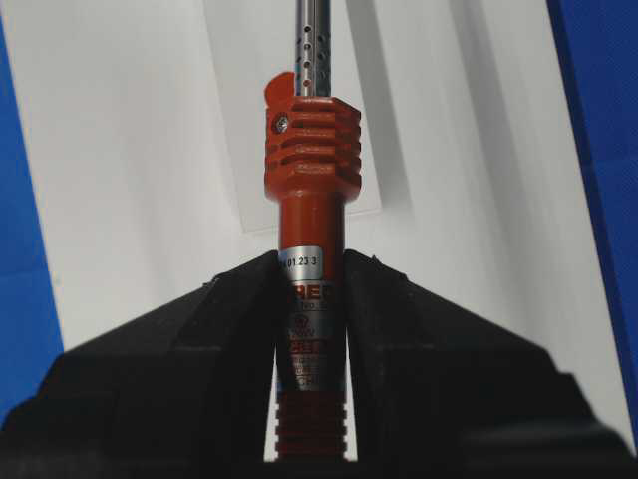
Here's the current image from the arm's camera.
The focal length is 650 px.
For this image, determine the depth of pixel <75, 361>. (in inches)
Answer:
Approximately 3 inches.
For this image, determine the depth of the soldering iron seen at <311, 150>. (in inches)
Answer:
Approximately 6 inches.
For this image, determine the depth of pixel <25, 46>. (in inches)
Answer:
Approximately 11 inches.
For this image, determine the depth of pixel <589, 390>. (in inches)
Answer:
Approximately 10 inches.
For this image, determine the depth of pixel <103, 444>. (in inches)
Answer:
Approximately 3 inches.
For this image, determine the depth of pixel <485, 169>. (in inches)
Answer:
Approximately 10 inches.
